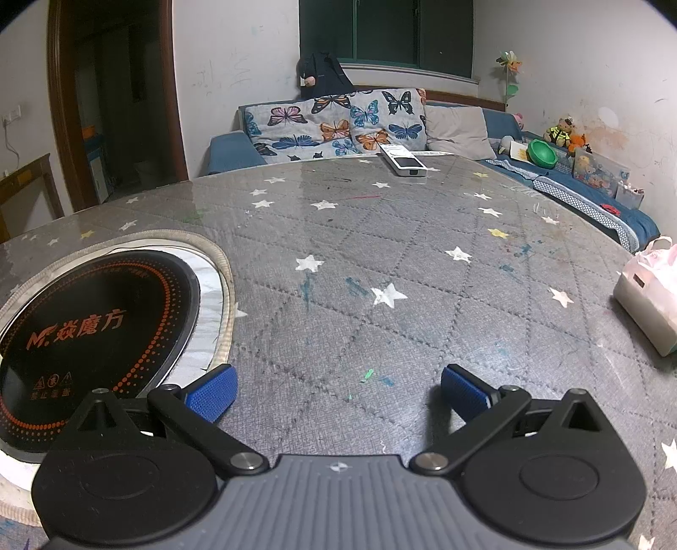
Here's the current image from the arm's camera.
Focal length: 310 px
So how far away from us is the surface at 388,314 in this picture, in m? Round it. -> Close to 0.19 meters.
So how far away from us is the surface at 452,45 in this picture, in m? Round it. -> Close to 2.46 meters.
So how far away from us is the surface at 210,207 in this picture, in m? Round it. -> Close to 0.35 meters.
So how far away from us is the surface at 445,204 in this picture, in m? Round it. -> Close to 0.34 meters.
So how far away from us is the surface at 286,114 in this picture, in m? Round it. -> Close to 1.58 meters.
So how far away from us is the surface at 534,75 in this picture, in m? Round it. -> Close to 2.01 meters.
